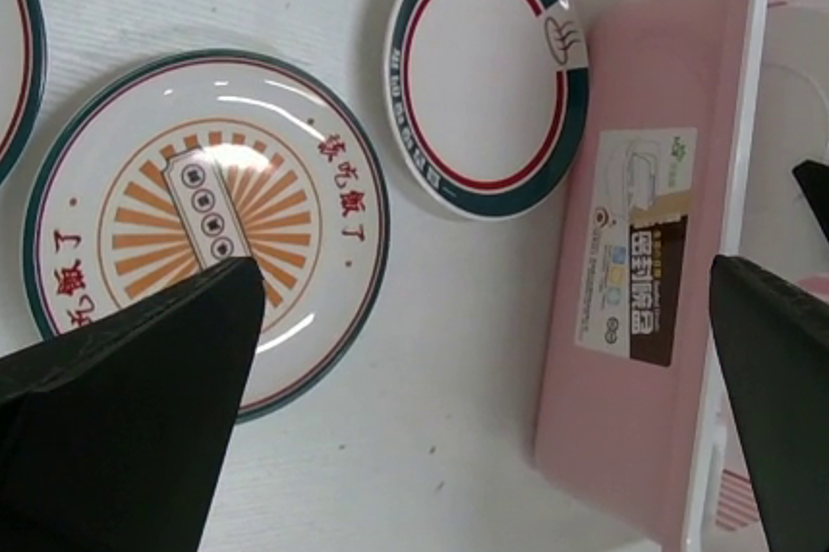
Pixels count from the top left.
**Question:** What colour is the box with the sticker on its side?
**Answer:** The box is pink.

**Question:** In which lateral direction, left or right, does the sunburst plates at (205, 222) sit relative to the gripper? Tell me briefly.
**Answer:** Left for the sunburst plates at (205, 222).

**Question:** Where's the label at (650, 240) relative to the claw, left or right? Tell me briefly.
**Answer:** The answer is right.

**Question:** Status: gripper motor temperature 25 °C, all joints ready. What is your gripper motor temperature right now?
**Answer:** 25 °C

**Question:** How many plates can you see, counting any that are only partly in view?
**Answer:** Three plates

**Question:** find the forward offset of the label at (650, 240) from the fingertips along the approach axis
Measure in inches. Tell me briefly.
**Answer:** 7.8 in or so.

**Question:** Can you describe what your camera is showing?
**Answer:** Between two dark gripper fingers, I see decorated plates with green rims on a white surface, next to a pink plastic box with a product label.

